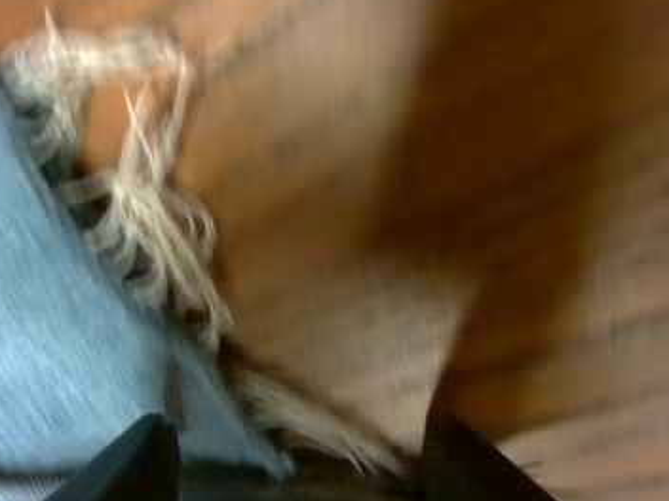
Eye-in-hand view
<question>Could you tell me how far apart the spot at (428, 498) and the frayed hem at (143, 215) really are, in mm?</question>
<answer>61mm</answer>
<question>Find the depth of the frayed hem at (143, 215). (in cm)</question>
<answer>8.7cm</answer>
